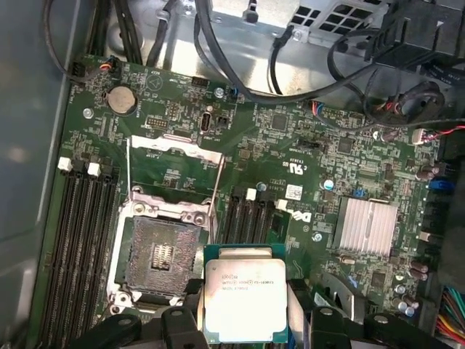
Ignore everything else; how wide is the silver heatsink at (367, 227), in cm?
Just about 4.7 centimeters.
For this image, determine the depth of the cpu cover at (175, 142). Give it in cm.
Its depth is about 22.5 centimeters.
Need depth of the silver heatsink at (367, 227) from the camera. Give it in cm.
23.0 centimeters, roughly.
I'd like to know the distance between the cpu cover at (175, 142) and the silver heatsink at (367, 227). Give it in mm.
~167 millimeters
